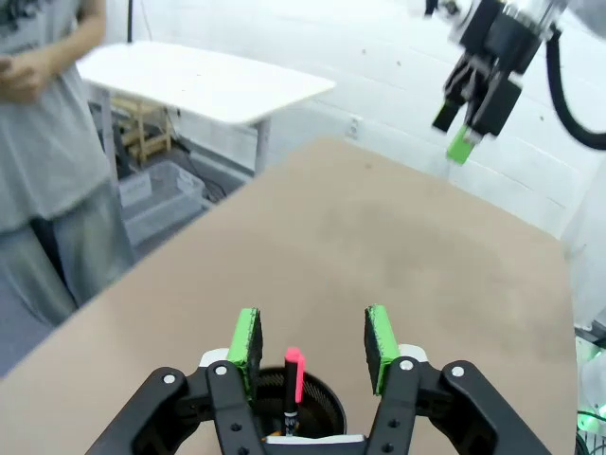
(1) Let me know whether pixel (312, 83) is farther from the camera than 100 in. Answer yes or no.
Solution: no
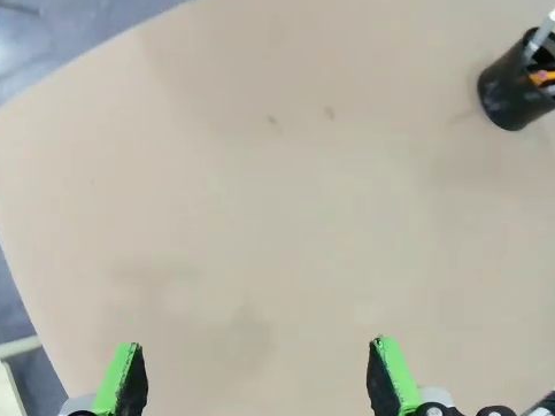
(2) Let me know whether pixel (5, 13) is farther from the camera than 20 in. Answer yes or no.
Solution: yes
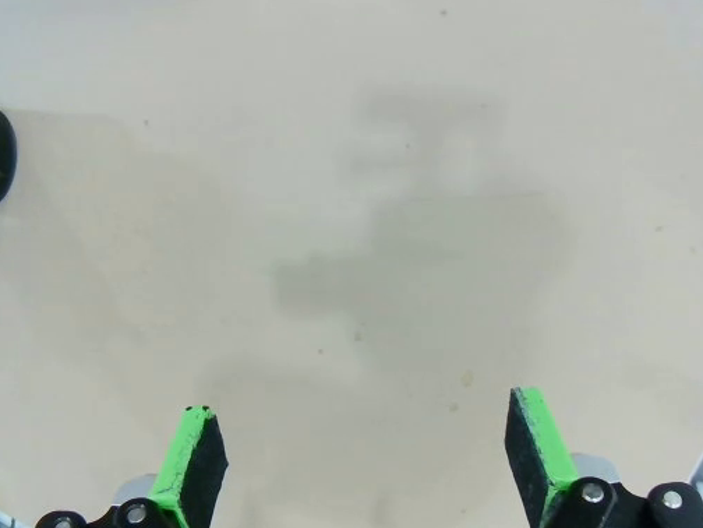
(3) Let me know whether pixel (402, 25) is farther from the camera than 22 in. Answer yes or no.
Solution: no
